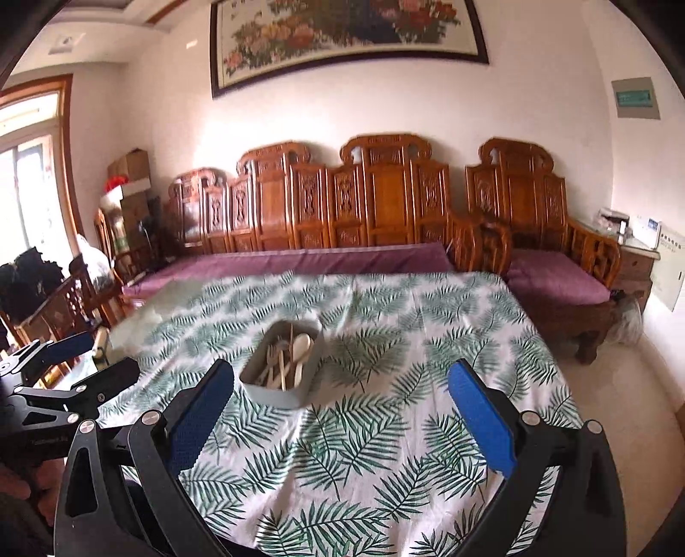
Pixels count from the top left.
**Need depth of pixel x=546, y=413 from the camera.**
Around 0.325 metres

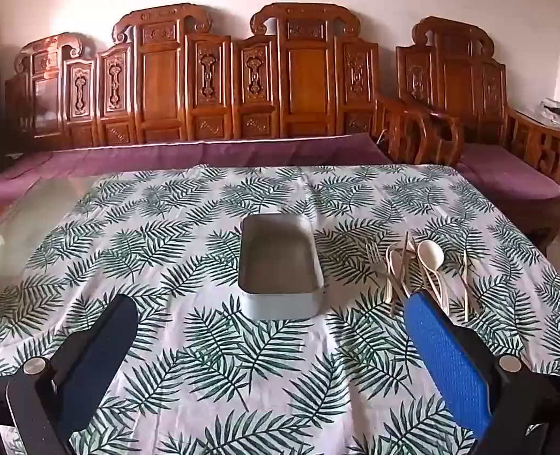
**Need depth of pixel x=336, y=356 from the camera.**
Around 0.413 metres

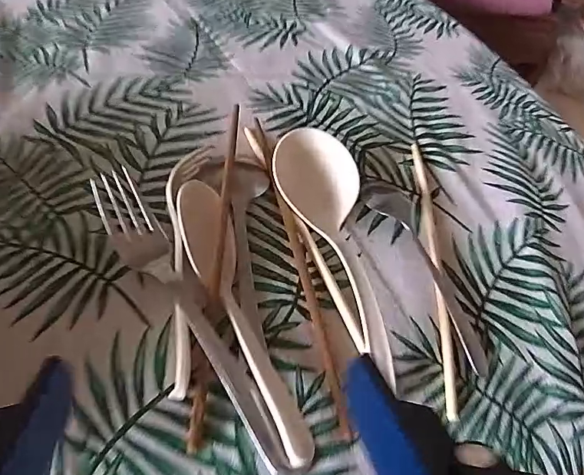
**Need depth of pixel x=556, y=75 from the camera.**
Around 1.398 metres

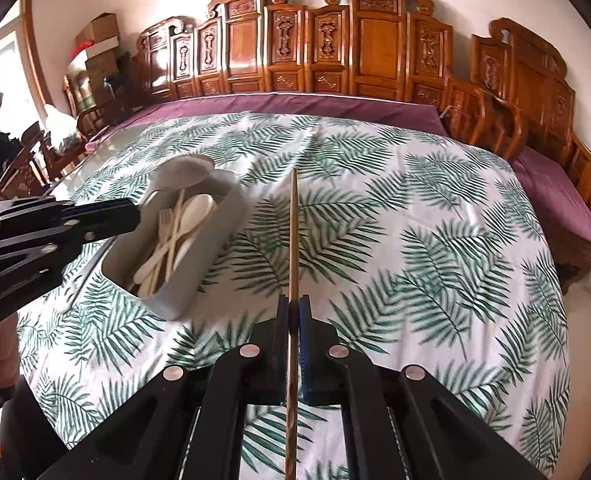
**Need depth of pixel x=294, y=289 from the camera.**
Around 0.129 metres

